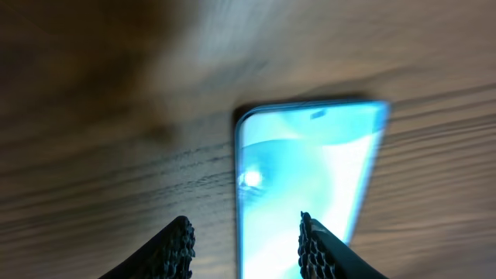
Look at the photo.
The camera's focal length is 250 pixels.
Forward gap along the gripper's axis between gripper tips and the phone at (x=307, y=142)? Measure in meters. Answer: Roughly 0.036 m ahead of the tips.
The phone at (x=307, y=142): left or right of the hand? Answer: Right for the phone at (x=307, y=142).
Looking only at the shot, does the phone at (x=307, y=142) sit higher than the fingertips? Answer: Yes.
